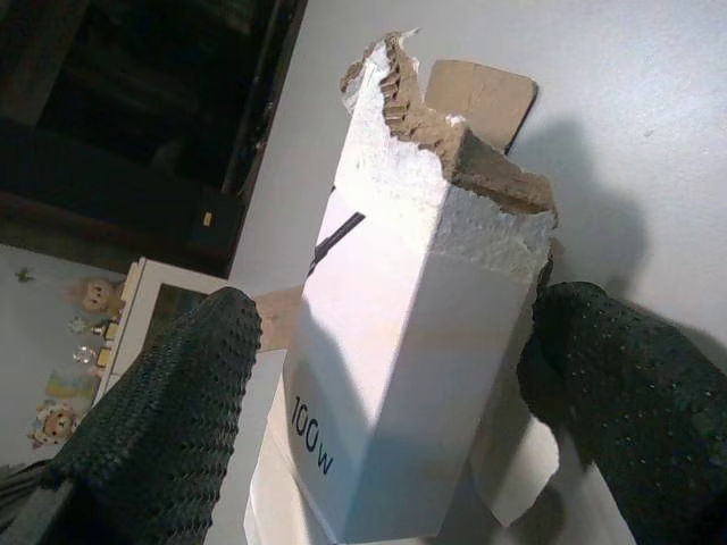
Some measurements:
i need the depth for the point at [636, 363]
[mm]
It's about 63 mm away.

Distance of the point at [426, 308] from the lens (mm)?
Roughly 74 mm from the viewpoint.

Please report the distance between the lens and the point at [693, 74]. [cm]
It's roughly 9.3 cm from the lens.

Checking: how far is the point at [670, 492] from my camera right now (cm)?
About 5.7 cm from the camera.

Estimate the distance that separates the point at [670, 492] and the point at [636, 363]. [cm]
Roughly 1.6 cm in a straight line.

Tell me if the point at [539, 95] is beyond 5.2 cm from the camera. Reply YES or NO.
YES

